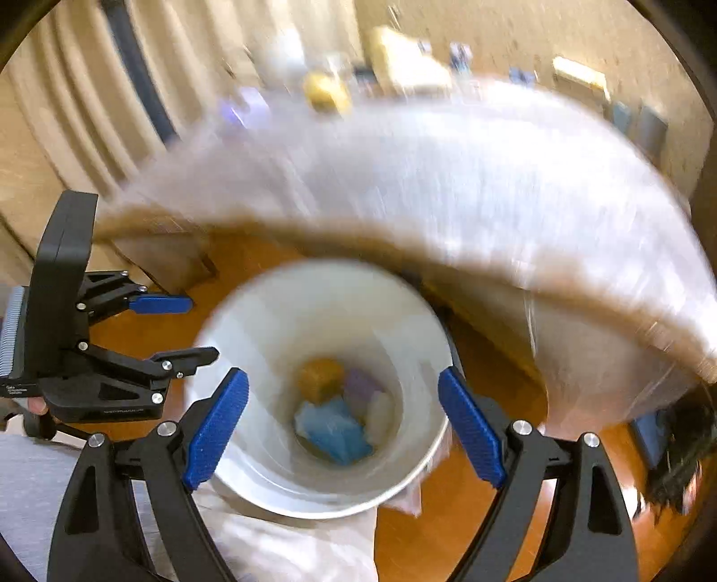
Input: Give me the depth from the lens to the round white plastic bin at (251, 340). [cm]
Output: The round white plastic bin at (251, 340) sits about 31.9 centimetres away.
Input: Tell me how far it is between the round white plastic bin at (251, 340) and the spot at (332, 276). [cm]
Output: Just about 12.5 centimetres.
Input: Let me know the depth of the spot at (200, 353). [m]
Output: That's 0.161 metres.
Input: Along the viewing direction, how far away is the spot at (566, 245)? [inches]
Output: Depth: 4.5 inches.
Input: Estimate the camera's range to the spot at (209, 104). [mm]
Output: Depth: 1003 millimetres.
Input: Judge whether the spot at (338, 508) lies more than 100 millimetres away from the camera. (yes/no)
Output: Yes.
